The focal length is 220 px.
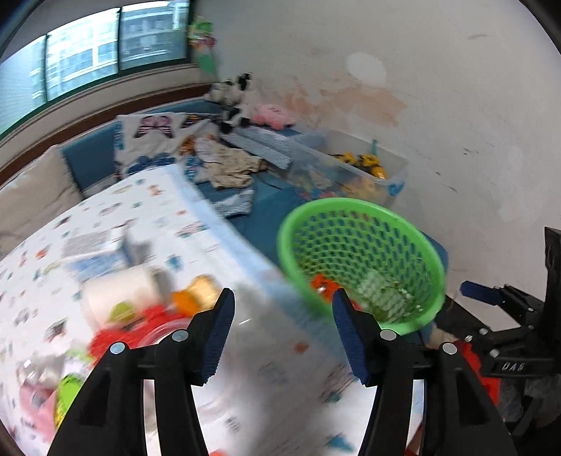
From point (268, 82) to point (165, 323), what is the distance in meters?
1.33

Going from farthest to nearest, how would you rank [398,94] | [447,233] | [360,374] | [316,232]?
[447,233] → [398,94] → [316,232] → [360,374]

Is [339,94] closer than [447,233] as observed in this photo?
No

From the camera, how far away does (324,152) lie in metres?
1.02

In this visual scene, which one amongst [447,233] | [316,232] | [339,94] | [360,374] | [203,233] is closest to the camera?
[360,374]

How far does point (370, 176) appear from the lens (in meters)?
0.63

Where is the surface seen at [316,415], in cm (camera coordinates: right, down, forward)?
(3.3, 17.1, 14.8)

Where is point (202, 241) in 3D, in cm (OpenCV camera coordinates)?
(-11.3, 1.8, 30.8)

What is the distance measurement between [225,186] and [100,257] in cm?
80.1

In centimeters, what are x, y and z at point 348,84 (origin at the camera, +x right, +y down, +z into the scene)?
(29.9, -64.1, 80.5)

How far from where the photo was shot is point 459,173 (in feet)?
2.05

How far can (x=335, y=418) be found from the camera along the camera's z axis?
145mm

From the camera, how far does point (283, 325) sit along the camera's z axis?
222 mm

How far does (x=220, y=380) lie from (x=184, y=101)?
4.818ft

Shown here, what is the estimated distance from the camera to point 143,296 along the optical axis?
0.18 meters

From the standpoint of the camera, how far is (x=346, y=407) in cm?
15.4

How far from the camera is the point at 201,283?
9.16 inches

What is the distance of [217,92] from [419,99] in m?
1.09

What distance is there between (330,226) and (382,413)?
393 mm

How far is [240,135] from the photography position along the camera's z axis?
115.7 cm

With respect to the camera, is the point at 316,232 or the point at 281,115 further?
the point at 281,115

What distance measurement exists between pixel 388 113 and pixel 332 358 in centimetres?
90.6

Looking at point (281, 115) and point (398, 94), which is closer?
point (398, 94)
